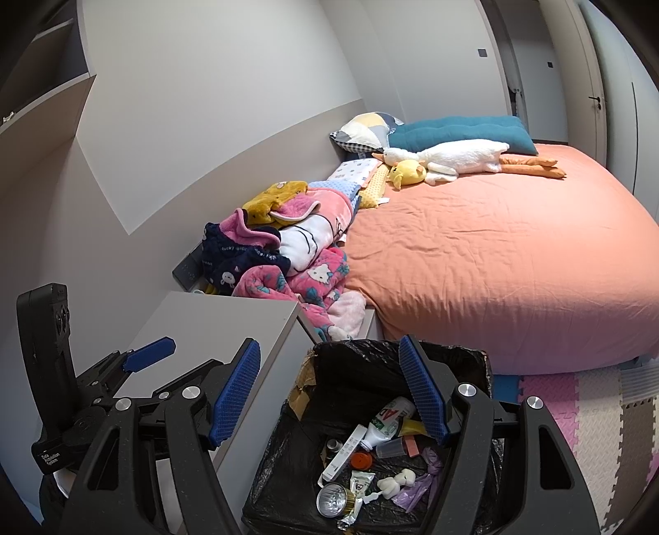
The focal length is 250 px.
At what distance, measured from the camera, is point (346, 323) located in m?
0.700

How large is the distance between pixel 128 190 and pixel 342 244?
0.805 m

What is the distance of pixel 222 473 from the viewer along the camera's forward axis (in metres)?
0.248

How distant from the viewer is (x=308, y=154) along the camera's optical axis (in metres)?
1.329

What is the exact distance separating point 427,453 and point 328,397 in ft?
0.792

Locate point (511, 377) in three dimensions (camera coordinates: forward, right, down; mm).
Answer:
(748, 713, 397)

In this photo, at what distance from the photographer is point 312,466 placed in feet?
1.355

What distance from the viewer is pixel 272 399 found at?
0.360 metres

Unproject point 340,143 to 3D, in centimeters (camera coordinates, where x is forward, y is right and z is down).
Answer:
(157.0, 6.6, -92.2)

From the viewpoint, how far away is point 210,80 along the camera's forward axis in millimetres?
697

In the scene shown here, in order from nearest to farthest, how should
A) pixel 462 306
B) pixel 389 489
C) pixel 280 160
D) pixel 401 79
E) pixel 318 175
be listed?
pixel 389 489, pixel 462 306, pixel 280 160, pixel 318 175, pixel 401 79

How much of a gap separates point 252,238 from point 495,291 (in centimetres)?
70.5

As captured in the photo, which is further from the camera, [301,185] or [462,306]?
[301,185]

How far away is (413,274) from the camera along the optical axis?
782 mm

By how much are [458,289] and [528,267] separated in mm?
260

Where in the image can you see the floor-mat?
(577, 412)

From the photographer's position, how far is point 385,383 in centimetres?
46.1

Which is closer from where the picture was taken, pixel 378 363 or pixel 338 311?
pixel 378 363
